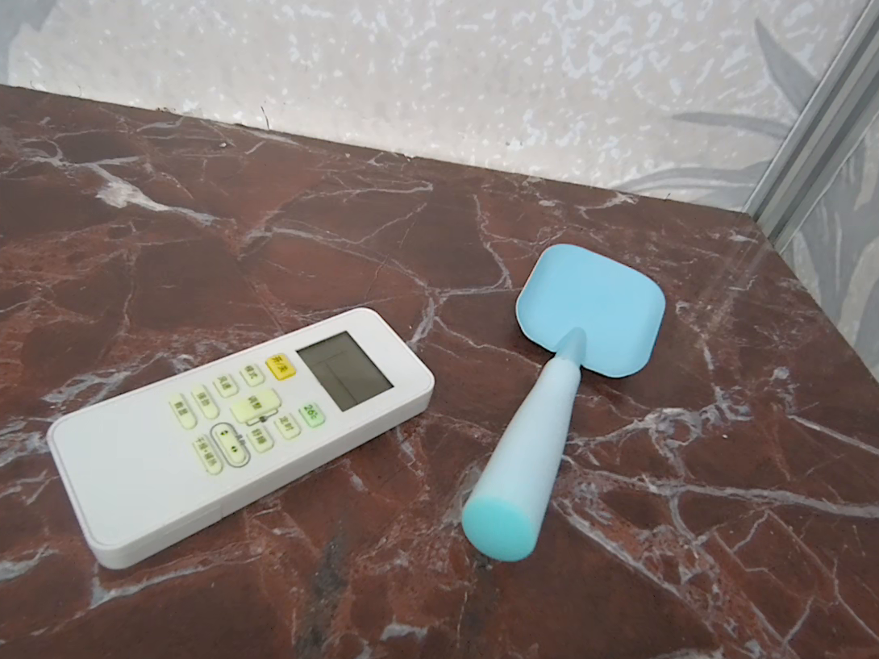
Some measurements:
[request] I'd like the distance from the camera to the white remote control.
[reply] Roughly 186 mm
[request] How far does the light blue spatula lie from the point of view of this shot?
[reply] Roughly 287 mm
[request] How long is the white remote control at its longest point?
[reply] Roughly 130 mm
